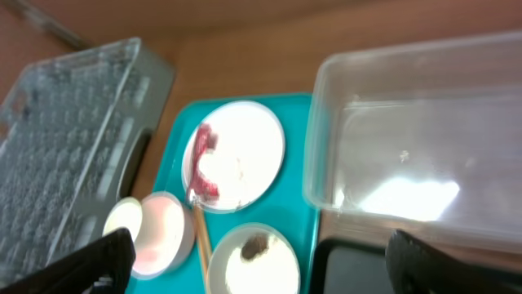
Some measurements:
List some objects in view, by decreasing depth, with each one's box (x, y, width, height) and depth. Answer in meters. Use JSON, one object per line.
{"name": "gray plastic crate", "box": [0, 38, 174, 250], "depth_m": 0.631}
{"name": "white plate", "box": [182, 101, 103, 111], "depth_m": 0.444}
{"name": "teal tray", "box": [126, 93, 193, 201], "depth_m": 0.382}
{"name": "white bowl", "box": [206, 223, 94, 71], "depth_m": 0.357}
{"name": "clear plastic bin", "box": [303, 33, 219, 219], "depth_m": 0.335}
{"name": "black tray", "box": [309, 238, 213, 56], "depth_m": 0.321}

